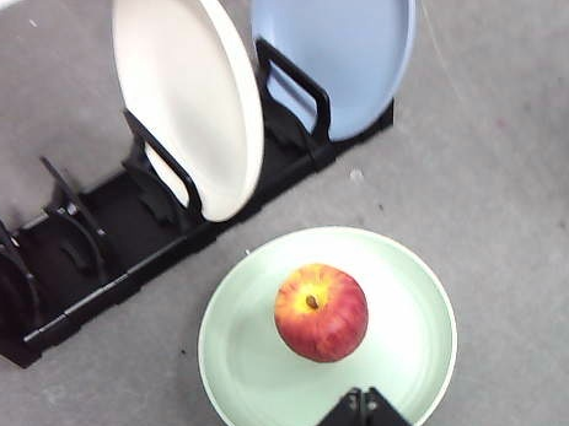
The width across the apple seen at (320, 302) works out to 7.1 centimetres.
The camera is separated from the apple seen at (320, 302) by 40.1 centimetres.
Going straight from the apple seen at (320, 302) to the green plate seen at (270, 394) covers 8.9 centimetres.
